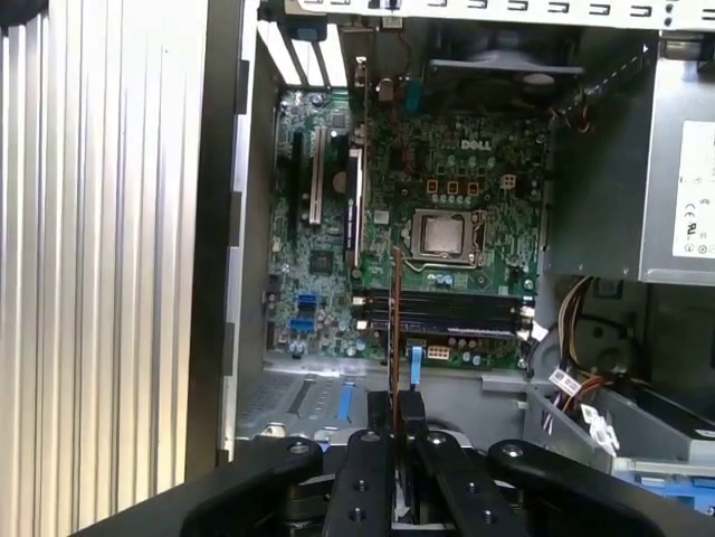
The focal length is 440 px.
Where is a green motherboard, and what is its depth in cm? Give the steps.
Position in the image: (453, 189)
Endpoints: (272, 220), (538, 238)
Span in the image = √((538 - 272)² + (238 - 220)²) = 267 px
True span ≈ 24.4 cm
Distance from the camera = focal length × true span / span in the image = 440 × 24.4 / 267 = 40.2 cm
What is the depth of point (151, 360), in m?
0.43
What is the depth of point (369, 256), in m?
0.41
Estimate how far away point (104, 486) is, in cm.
44.2
